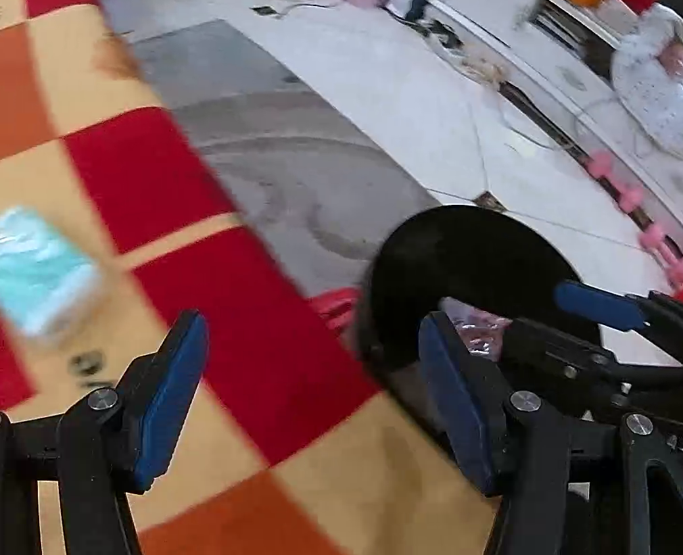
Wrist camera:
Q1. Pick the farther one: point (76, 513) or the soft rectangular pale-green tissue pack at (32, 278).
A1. It's the soft rectangular pale-green tissue pack at (32, 278).

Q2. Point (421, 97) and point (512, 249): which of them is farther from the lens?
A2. Point (421, 97) is further away.

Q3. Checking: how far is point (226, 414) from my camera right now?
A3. Looks like 7.6 in.

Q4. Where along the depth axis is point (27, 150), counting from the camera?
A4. Roughly 9.3 in from the viewpoint.

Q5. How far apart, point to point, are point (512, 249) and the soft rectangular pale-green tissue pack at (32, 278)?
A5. It comes to 14.1 in.

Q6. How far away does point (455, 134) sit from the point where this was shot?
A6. Depth: 46.7 in.

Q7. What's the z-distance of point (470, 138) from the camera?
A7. 47.0 in, roughly.

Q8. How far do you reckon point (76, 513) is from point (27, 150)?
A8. Roughly 11.6 in.

